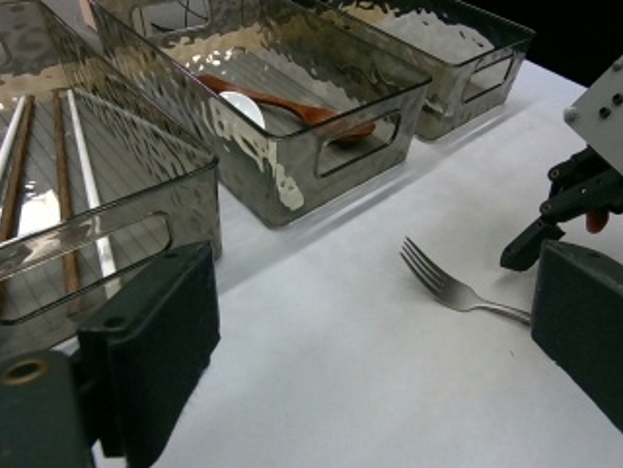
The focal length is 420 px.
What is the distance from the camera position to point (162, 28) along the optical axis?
42.4 cm

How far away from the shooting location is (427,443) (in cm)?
20.6

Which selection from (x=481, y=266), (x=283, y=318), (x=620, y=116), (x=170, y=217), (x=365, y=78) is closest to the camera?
(x=620, y=116)

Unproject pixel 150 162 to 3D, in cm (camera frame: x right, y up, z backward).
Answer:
(-11.4, 5.1, -31.0)

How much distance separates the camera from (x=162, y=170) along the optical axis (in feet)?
0.978

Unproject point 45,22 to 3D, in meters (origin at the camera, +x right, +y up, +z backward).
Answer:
(-0.214, 0.171, -0.356)

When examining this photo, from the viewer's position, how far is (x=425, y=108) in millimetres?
371

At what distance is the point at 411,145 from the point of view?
0.387 meters

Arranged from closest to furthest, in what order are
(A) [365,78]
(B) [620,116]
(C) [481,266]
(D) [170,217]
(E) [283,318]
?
(B) [620,116] < (D) [170,217] < (E) [283,318] < (C) [481,266] < (A) [365,78]

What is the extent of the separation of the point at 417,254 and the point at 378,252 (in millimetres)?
27

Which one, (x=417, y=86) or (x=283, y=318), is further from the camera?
(x=417, y=86)

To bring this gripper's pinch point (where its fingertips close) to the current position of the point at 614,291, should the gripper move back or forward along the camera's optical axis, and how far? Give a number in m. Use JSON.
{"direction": "back", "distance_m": 0.041}

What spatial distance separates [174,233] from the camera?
23.4cm

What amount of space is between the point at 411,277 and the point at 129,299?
0.227 metres

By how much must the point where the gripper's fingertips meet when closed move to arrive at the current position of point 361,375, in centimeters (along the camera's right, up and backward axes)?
(0.9, -7.0, -11.7)

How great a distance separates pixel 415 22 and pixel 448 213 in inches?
11.90

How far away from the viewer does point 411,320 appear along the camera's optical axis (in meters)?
0.256

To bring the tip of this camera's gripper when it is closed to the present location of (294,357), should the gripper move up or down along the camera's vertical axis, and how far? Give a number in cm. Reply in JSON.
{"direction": "down", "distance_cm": 6.0}

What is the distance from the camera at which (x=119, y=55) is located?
14.53 inches

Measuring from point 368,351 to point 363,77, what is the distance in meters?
0.244

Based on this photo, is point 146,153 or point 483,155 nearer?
point 146,153

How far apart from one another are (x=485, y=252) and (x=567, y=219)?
6.5 cm

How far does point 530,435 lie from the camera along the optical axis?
0.211 metres

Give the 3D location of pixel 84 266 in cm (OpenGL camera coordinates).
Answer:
(-13.3, -1.9, -25.9)

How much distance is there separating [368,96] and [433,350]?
0.232 metres

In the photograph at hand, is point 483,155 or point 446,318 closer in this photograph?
point 446,318

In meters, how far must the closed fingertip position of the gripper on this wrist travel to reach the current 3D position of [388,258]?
0.181
